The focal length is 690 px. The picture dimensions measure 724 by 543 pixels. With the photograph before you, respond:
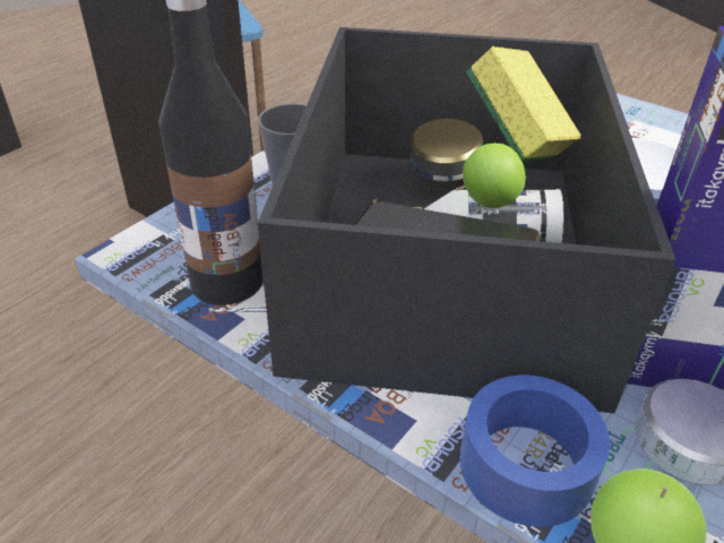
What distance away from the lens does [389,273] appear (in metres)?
0.522

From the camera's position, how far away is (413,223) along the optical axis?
623mm

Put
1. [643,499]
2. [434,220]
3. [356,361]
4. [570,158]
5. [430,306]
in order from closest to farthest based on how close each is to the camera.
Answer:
[643,499] < [430,306] < [356,361] < [434,220] < [570,158]

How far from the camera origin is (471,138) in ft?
2.618

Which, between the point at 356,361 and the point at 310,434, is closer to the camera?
the point at 356,361

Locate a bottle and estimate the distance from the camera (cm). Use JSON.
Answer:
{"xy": [209, 165], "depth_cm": 58.5}

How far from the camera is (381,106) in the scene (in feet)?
2.829

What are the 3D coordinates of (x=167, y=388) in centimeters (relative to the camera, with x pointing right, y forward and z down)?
(-44.8, 158.3, 27.0)

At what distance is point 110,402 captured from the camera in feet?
5.087

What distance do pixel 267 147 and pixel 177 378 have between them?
37.95 inches

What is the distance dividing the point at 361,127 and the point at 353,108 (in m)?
0.028

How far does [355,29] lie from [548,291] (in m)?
0.443

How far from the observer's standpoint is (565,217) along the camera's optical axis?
0.808 metres

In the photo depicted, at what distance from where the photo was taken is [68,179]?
2.258m

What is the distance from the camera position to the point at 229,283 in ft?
2.201

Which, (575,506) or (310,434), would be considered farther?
(310,434)

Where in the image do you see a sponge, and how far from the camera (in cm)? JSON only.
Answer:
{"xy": [523, 104], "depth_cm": 63.5}

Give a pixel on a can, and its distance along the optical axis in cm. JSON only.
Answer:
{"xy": [444, 148], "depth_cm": 78.9}

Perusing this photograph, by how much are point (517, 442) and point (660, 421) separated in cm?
11.2

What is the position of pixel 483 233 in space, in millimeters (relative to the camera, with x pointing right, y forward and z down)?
(107, 606, -34)
